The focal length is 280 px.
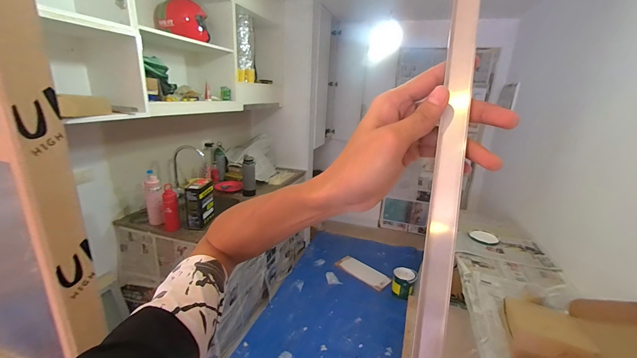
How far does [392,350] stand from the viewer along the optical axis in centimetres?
195.5

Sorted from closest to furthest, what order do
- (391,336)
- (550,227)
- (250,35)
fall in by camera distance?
(550,227) → (391,336) → (250,35)

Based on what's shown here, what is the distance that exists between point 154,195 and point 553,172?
8.625 feet

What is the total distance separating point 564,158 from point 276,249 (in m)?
2.305

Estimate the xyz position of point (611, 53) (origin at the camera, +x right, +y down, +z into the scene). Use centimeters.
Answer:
(176.0, -75.4, 168.2)

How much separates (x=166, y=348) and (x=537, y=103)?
2922 millimetres

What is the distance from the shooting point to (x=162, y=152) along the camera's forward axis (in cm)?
193.7

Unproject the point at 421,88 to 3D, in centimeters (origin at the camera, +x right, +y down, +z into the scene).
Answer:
(8.1, -7.1, 22.1)

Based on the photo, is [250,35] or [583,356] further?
[250,35]

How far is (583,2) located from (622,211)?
1434 mm

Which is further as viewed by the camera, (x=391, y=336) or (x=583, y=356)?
(x=391, y=336)

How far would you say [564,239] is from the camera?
67.66 inches

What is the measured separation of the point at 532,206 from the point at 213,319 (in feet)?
8.107

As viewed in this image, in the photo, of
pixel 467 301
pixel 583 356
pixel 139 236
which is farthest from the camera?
pixel 139 236

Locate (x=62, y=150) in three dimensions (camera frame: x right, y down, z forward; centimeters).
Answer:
(-47.3, -5.3, 51.8)

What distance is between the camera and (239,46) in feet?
7.784

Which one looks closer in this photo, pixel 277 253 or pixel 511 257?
pixel 511 257

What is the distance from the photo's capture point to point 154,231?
64.05 inches

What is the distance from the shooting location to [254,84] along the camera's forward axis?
247.8 centimetres

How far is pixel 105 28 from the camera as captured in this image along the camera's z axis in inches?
45.67

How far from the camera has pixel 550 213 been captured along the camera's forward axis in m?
1.903

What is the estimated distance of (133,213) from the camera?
169.9 centimetres

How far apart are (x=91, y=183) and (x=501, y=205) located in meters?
2.997
